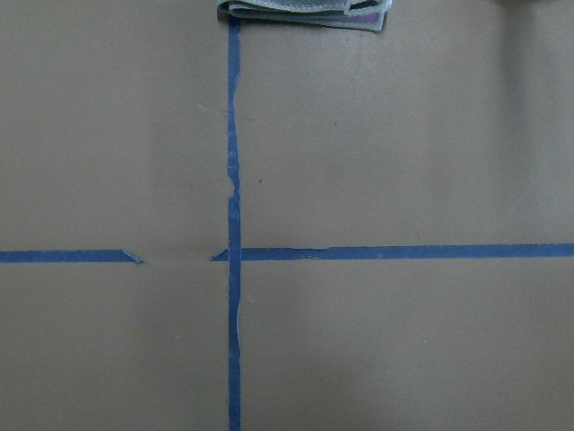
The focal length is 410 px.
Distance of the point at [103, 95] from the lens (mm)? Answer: 337 mm
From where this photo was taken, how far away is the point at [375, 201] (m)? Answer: 0.323 m
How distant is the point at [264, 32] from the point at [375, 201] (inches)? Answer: 6.3 in
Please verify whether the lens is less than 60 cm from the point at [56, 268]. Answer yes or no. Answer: yes
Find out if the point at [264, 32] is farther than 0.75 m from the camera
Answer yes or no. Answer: no
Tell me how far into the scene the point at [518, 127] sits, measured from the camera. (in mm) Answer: 318 mm
